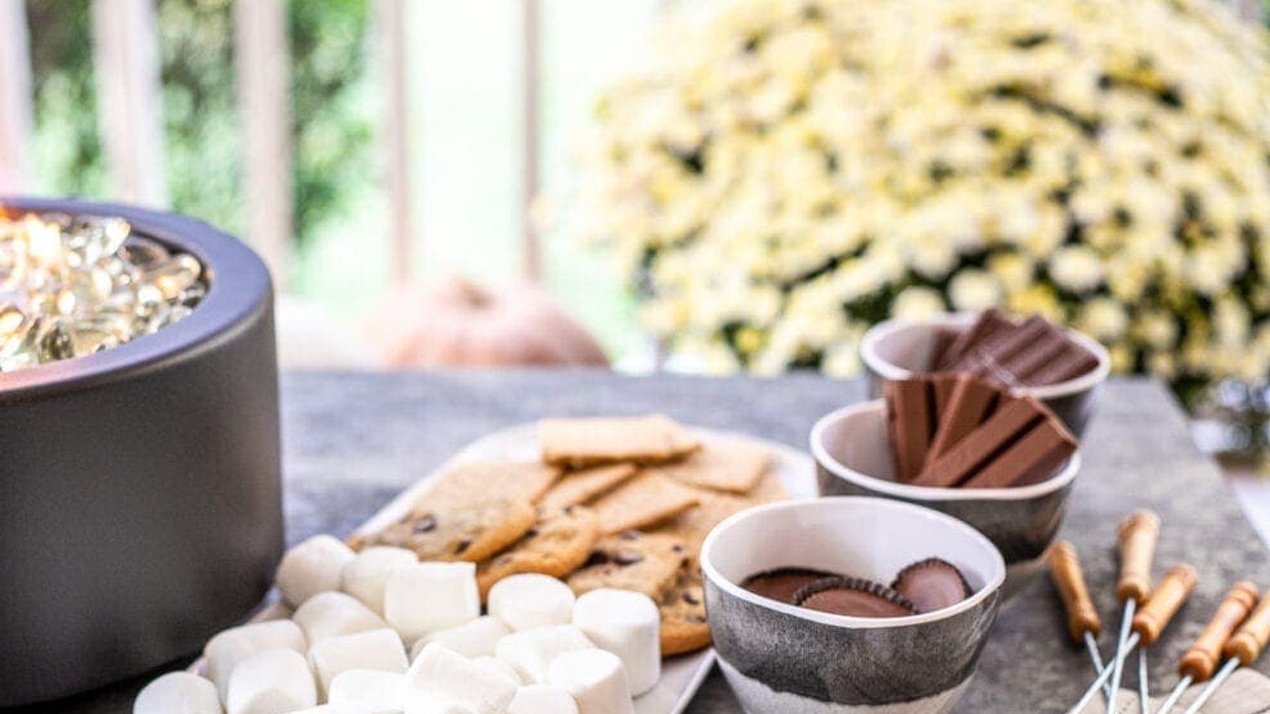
> Taking 300 mm as the threshold, is the gray glazed bowl seen at (846, 654) beyond it from the camera? Answer yes or no.
Yes.
> Does point (970, 512) lie beyond 500 mm of the camera? Answer yes or no.
Yes.
> How far is the gray glazed bowl seen at (846, 654) to point (617, 396)?
Roughly 368 mm.
> Estimate depth: point (600, 627).
Roughly 790 mm.
> Quick check: how far is point (386, 396) from point (970, 512)?
Roughly 353 mm.
> Let me know whether point (617, 396) is farther from the camera than 2200 mm. Answer yes or no.
No.
> Along the viewing direction, how far away is point (386, 396)?
Roughly 1100 mm.
